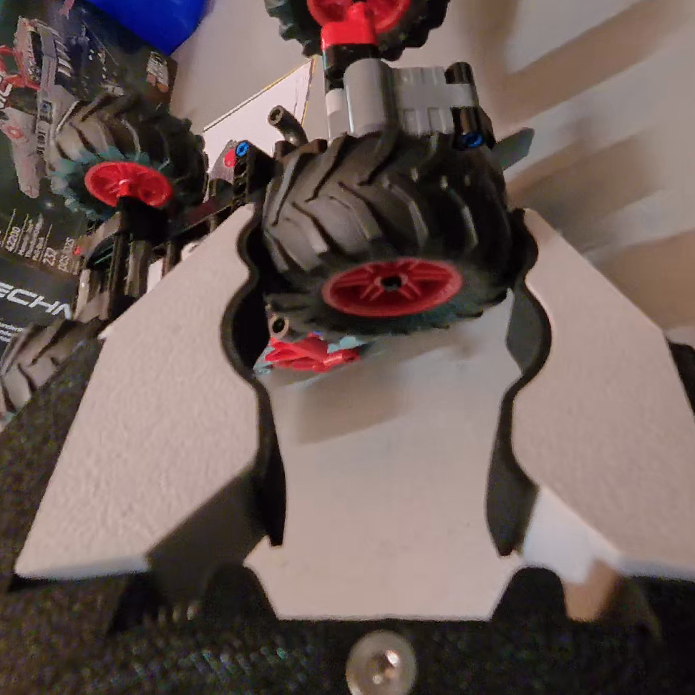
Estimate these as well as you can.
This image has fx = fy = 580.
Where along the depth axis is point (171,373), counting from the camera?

~8.9 centimetres

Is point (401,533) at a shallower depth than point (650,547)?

No

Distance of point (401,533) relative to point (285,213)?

~13.0 centimetres

